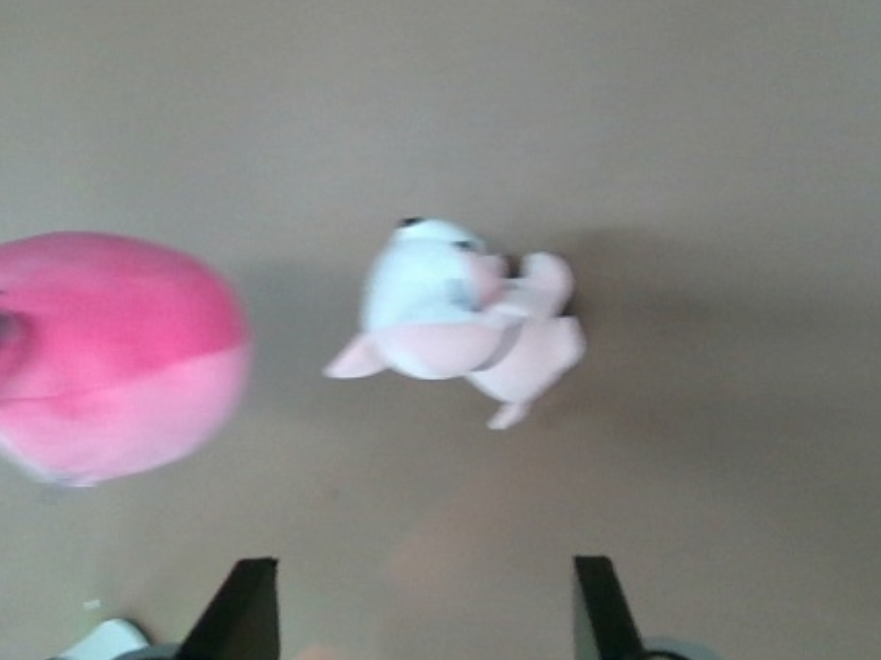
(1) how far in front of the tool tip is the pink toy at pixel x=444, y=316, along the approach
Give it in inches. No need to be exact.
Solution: In the pointing direction, the distance still to close between the jaws and the pink toy at pixel x=444, y=316 is 15 inches.
